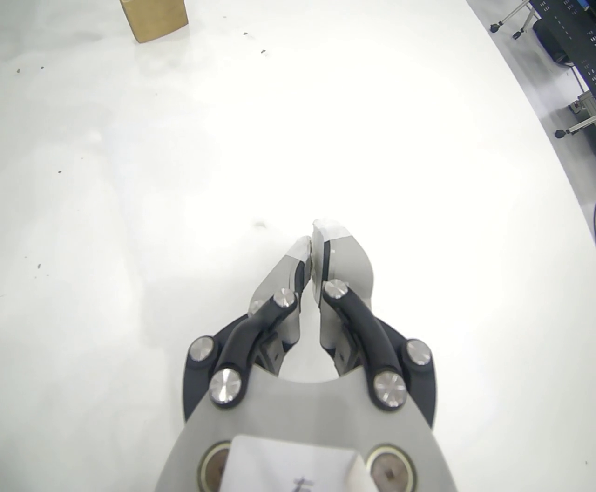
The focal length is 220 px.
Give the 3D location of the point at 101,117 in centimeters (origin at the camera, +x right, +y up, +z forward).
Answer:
(-13.9, 8.1, 14.3)

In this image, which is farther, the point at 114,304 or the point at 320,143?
the point at 320,143

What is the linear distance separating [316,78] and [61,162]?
201mm

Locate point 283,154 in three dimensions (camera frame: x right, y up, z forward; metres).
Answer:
(-0.012, 0.060, 0.166)

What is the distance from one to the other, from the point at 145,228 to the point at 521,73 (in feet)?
8.993

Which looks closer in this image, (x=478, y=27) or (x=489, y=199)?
(x=489, y=199)

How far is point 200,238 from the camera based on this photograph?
140 millimetres

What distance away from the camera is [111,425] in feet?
0.358

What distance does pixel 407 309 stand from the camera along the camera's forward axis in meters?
0.163

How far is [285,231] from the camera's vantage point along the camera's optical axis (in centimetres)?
15.4

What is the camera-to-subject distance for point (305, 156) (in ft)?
0.559

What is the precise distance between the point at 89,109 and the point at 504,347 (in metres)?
0.373

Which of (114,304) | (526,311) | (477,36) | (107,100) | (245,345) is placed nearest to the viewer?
(245,345)

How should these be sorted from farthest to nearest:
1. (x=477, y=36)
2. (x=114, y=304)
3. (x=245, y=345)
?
(x=477, y=36), (x=114, y=304), (x=245, y=345)

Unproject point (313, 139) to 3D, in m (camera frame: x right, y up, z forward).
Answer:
(0.011, 0.075, 0.176)

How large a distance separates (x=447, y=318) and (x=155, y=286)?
0.208 meters

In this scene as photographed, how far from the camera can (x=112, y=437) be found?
0.108 meters

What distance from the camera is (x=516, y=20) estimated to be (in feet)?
6.213

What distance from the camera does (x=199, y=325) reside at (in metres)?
0.130

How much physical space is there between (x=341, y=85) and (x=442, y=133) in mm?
110

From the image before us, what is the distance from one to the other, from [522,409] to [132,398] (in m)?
0.299

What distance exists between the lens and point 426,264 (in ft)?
0.577

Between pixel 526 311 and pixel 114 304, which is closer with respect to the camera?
pixel 114 304
